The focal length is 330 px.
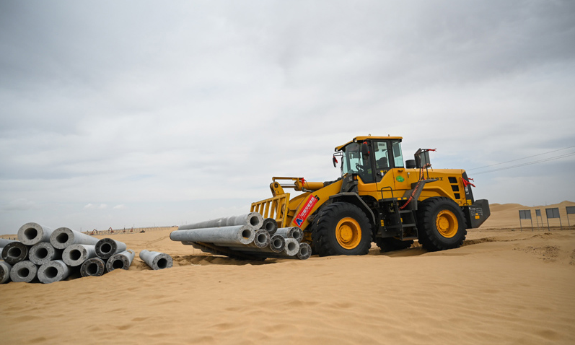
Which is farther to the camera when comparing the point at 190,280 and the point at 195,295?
the point at 190,280

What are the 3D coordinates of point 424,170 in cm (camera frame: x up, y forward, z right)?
(5, 1111, 458)

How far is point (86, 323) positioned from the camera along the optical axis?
3.71m

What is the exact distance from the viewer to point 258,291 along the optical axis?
4893 millimetres

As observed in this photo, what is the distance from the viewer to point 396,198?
32.8ft

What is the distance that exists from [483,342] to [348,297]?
5.28ft

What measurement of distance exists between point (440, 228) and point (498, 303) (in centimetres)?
709

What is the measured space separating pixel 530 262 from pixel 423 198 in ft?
13.3

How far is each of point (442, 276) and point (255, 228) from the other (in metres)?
4.16

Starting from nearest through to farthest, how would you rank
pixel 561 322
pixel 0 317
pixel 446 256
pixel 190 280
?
pixel 561 322
pixel 0 317
pixel 190 280
pixel 446 256

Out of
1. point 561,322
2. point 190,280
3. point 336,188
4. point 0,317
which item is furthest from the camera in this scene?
point 336,188

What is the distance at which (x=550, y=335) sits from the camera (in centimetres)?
295

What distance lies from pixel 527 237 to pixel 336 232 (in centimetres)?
922

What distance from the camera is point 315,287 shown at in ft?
16.0

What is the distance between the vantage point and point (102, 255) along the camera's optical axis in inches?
315

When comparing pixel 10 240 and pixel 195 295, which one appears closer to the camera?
pixel 195 295

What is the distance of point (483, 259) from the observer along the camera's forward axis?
291 inches

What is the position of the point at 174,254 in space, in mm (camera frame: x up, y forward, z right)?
(-3176, 12854, -4351)

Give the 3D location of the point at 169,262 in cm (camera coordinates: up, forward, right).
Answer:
(-226, 832, -296)

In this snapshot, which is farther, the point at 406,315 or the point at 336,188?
the point at 336,188

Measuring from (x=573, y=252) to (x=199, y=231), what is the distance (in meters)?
9.29

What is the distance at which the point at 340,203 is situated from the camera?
29.6 feet

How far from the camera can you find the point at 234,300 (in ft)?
14.4
